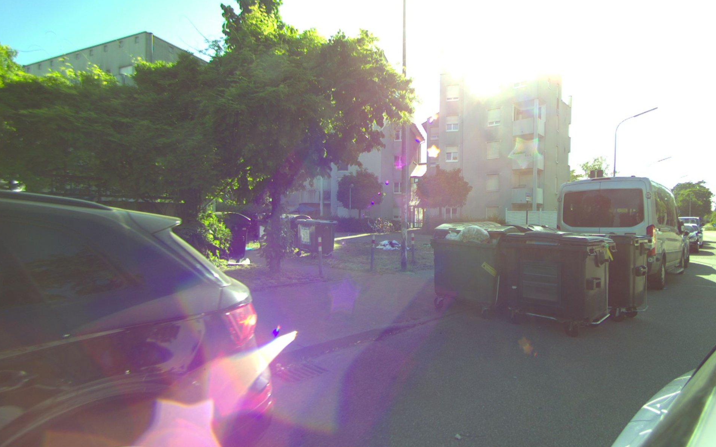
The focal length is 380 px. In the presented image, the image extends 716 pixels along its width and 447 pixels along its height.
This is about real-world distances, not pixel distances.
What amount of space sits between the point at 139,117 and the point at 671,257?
12.2 m

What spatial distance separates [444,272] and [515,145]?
28.7m

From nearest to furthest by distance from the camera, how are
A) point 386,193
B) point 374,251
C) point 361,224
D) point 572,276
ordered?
point 572,276 < point 374,251 < point 361,224 < point 386,193

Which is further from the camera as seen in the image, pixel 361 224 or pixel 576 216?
pixel 361 224

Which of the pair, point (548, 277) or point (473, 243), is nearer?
point (548, 277)

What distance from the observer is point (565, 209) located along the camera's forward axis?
9.17 meters

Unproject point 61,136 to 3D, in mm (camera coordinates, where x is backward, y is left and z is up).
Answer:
(-6091, 4863, 1380)

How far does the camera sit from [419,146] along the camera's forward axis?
46331mm

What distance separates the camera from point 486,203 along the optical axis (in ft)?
107

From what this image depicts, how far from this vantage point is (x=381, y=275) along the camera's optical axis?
9.01 m

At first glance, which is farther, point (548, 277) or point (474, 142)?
point (474, 142)

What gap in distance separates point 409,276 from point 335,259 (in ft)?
13.4

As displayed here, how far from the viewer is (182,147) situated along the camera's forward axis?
280 inches

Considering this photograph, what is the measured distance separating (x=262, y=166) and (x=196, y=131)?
4.49 feet

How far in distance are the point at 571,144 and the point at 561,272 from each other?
36909mm

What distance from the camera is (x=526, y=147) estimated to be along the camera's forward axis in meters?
32.3

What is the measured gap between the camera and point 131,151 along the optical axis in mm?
6841

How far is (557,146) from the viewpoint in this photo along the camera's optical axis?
33.1 metres

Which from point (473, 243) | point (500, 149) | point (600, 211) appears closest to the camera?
point (473, 243)

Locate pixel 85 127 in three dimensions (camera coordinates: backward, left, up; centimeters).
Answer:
(-643, 471, 160)

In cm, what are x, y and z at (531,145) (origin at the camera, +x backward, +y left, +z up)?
(-3206, -1483, 638)

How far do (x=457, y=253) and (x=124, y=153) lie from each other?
6209 millimetres

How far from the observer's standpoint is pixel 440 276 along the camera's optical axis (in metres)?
6.48
